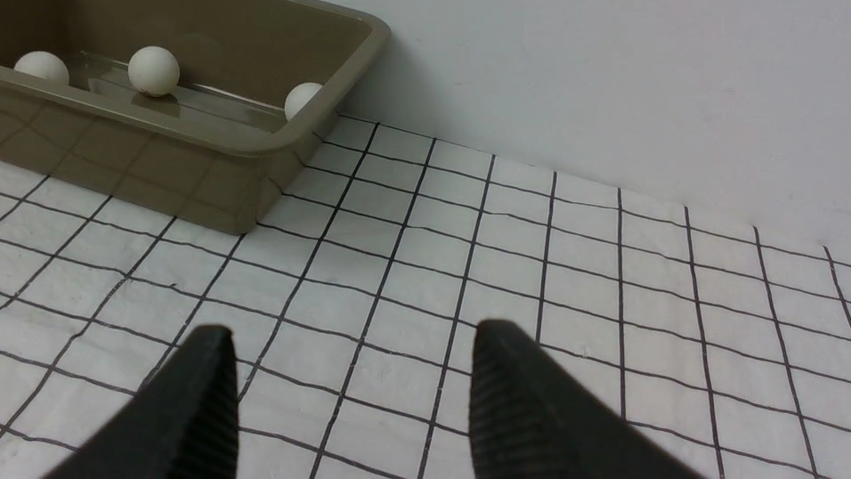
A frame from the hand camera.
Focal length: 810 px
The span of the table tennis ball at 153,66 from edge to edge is 40 millimetres.
